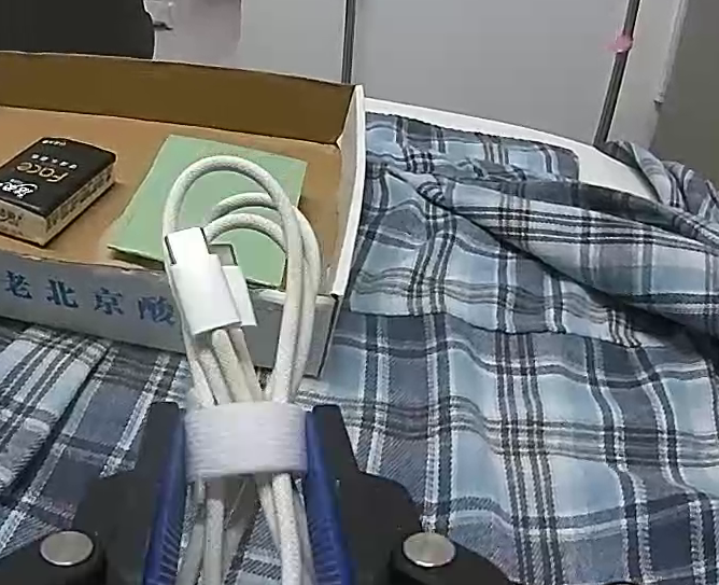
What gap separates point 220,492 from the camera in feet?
0.364

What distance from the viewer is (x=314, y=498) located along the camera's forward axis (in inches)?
3.94

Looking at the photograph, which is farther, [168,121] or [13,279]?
[168,121]

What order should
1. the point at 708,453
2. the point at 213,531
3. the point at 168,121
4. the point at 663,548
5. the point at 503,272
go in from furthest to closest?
1. the point at 168,121
2. the point at 503,272
3. the point at 708,453
4. the point at 663,548
5. the point at 213,531

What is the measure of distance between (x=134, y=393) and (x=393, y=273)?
0.132 m

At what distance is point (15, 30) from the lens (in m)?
0.947

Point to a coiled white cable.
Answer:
[239, 287]

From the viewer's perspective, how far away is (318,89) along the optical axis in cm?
35.9

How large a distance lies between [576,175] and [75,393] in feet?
1.098

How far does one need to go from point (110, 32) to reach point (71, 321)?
3.299 ft

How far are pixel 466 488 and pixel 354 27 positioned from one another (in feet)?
4.241

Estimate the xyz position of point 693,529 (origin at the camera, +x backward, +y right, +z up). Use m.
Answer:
(-0.201, 0.120, -0.082)

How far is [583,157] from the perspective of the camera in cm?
44.5

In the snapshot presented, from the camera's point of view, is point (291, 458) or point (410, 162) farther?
point (410, 162)

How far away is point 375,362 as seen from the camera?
258 millimetres

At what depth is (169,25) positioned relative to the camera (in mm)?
2889

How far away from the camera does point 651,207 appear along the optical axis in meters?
0.317

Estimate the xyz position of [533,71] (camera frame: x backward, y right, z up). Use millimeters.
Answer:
(-1334, 386, 460)
